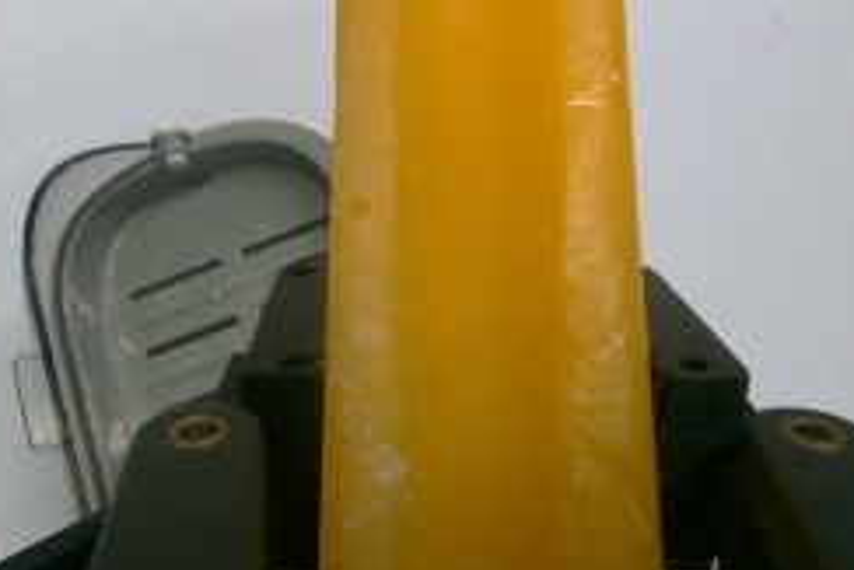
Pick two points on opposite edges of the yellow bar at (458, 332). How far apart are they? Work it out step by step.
Actual size: about 3.1 cm
Opposite edges: (330, 332), (645, 332)
Size in pixels = 645 - 330 = 315 px
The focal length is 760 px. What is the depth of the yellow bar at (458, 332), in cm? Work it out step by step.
Depth = focal length * actual size / size in pixels = 760 * 3.1 / 315 = 7.5 cm
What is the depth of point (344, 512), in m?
0.072
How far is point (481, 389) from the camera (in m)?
0.073
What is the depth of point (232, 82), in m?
0.248
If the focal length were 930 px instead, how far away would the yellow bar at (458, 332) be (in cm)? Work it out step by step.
Depth = focal length * actual size / size in pixels = 930 * 3.1 / 315 = 9.2 cm
